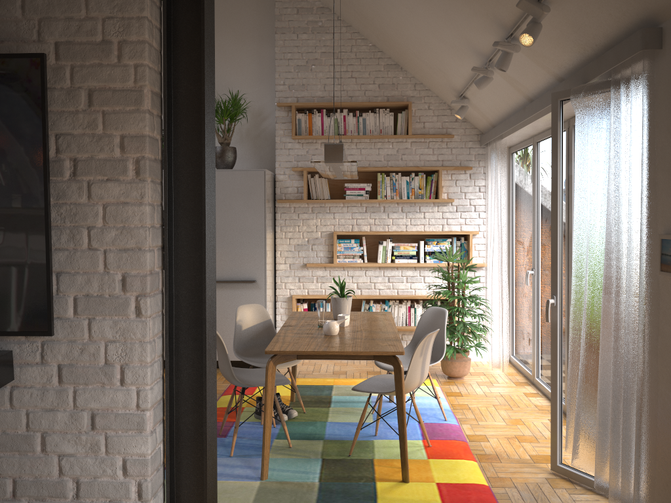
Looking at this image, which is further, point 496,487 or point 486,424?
point 486,424

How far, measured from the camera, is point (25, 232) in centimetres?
172

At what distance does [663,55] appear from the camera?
2.58 meters

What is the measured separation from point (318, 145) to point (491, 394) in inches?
119

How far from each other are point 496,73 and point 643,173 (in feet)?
6.65

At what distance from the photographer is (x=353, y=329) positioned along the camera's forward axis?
13.0 ft

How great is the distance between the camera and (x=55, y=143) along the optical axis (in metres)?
1.80

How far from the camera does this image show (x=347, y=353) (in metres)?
3.30

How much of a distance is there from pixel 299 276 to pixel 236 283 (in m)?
0.76

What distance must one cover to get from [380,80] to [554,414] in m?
3.91

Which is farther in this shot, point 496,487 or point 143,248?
point 496,487

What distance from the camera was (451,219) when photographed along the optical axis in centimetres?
616

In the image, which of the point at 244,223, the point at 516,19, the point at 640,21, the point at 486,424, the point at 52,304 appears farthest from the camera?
the point at 244,223

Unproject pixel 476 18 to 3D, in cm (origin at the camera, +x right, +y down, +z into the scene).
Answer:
(94, -140, 388)

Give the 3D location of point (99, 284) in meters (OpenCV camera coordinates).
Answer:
(-0.73, 0.18, 1.79)

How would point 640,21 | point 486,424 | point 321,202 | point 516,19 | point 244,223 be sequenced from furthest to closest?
1. point 321,202
2. point 244,223
3. point 486,424
4. point 516,19
5. point 640,21

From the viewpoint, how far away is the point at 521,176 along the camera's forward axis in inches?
226

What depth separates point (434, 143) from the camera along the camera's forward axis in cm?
615

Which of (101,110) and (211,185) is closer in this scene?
(101,110)

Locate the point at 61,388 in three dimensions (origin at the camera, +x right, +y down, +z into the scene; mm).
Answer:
(-854, 504, 1807)

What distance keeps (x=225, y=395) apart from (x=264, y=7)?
4.20 m

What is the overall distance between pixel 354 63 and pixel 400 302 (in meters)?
2.63

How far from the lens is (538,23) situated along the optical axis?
3163 mm
